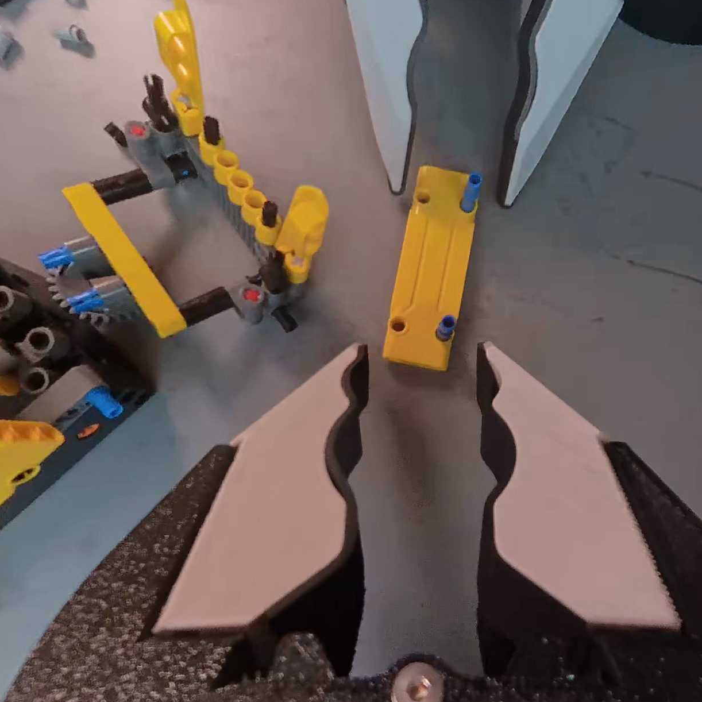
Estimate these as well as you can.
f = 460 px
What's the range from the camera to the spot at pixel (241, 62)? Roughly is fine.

20 cm.

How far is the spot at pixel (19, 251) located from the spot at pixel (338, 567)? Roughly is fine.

18 cm.

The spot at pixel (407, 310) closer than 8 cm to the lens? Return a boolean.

False

